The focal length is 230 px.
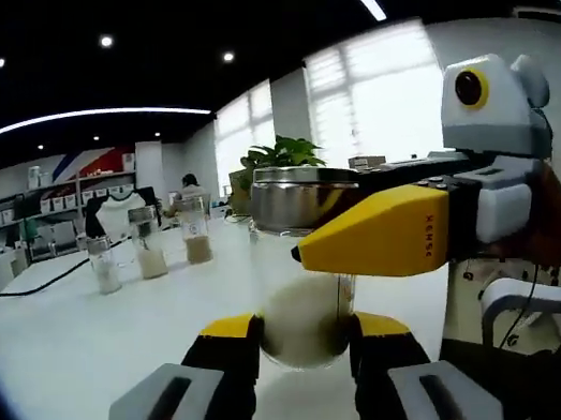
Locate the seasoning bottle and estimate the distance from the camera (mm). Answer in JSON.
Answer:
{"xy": [305, 282], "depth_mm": 82}

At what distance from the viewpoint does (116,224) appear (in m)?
0.952

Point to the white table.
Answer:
(85, 325)

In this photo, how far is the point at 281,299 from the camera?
8.4cm

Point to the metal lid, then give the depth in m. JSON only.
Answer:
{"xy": [301, 198], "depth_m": 0.076}

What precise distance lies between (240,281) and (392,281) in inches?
7.58

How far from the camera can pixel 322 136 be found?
263.1 cm

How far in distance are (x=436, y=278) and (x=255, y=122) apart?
11.786 ft

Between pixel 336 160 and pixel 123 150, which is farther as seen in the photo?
pixel 123 150

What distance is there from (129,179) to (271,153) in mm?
4499

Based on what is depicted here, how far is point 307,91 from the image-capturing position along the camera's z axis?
103.05 inches

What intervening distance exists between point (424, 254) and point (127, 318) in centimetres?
28.2

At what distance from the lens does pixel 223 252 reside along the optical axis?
46.6cm

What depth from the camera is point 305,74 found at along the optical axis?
2599 mm

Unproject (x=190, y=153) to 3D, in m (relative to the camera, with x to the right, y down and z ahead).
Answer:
(-2.206, -1.357, 5.050)

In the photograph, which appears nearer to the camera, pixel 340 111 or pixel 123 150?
pixel 340 111

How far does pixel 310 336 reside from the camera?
8.2cm

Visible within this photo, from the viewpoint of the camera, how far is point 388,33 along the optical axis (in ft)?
5.720

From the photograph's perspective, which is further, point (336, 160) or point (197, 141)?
point (197, 141)

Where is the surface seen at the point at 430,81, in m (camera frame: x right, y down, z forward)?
(1.457, -1.319, 1.615)
